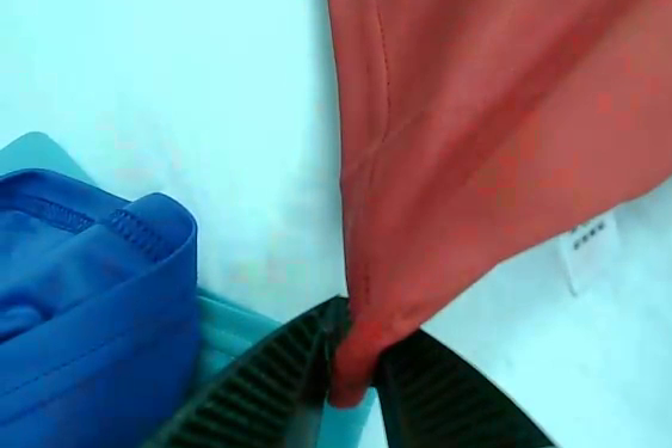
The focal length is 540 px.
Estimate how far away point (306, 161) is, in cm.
18.3
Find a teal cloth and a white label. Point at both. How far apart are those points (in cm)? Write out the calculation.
Teal cloth: pixel (232, 327), depth ≈ 18.2 cm
White label: pixel (590, 249), depth ≈ 15.9 cm
Difference across the image ≈ 11.5 cm
Depth difference = 18.2 - 15.9 = 2.3 cm
Total distance = √(difference across the image² + depth difference²) = √(11.5² + 2.3²) = 11.7 cm
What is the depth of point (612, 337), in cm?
15.6
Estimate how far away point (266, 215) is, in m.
0.185
